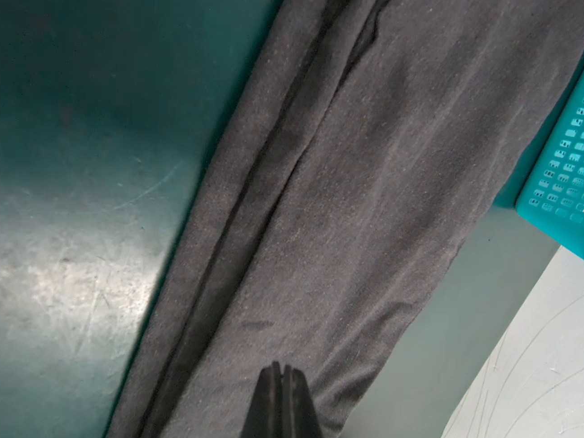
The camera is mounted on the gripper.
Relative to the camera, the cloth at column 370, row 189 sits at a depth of 13.3 centimetres.
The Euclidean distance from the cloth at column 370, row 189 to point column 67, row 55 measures 11.5 centimetres.
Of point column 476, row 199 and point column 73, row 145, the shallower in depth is point column 73, row 145.
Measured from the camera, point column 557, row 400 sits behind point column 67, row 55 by 51.4 centimetres.
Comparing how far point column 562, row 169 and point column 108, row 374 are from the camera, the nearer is point column 108, row 374.
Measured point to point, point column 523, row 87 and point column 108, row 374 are 25.4 centimetres apart.
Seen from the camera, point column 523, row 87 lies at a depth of 17.0 centimetres.
